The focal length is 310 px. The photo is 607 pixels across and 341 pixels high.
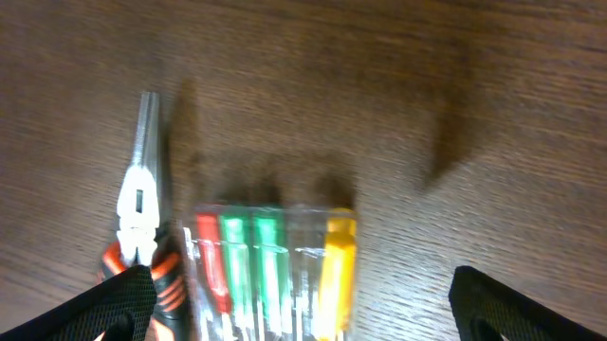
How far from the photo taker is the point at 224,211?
14.0 centimetres

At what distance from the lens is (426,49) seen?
10.6cm

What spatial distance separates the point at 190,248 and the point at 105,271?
0.144 feet

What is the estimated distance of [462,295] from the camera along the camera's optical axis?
0.09 meters

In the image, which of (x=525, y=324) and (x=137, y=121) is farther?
(x=137, y=121)

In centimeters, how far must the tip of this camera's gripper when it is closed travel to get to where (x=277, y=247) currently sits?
3.4

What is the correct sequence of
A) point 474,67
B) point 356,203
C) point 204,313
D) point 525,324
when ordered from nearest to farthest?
point 525,324 → point 474,67 → point 356,203 → point 204,313

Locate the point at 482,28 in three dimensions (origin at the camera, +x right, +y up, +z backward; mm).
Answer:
(60, 47, -101)

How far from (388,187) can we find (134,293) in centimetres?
9.4

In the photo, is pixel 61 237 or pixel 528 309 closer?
pixel 528 309

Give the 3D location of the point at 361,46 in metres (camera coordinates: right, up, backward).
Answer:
(0.022, 0.044, -0.109)

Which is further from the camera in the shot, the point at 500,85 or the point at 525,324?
the point at 500,85

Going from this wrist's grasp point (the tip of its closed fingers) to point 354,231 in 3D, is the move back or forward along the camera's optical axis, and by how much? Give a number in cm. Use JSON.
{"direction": "forward", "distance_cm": 3.4}

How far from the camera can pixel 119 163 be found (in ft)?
0.47

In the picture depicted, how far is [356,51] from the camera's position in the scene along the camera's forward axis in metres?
0.11

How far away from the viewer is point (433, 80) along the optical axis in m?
0.11

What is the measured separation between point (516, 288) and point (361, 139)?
0.09m

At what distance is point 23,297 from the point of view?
186 mm

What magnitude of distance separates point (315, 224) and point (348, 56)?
6.7 cm

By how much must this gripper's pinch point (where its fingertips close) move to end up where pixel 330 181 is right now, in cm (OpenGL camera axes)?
(1.2, 3.0, -3.2)

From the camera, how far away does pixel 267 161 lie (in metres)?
0.13

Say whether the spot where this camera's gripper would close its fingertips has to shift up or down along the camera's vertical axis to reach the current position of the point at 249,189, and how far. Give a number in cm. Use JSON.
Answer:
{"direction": "up", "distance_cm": 2.6}

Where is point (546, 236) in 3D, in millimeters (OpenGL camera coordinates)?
(94, -26, -116)

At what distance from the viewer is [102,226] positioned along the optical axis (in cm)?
15.7

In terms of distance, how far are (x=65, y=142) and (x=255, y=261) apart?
10.8cm

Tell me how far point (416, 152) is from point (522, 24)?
0.05 metres

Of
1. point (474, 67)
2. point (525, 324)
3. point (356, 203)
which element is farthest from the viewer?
point (356, 203)
